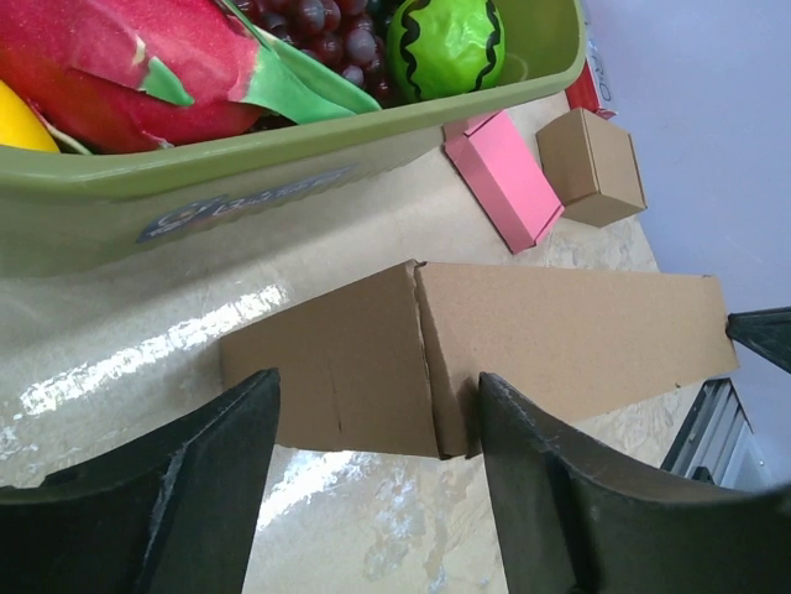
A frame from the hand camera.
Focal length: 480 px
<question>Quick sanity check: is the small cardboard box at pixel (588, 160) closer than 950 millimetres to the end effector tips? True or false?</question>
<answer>true</answer>
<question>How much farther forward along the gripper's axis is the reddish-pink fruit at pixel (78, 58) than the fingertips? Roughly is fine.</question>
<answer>107 millimetres from the fingertips.</answer>
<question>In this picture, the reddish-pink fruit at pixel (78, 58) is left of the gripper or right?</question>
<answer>Looks like left.</answer>
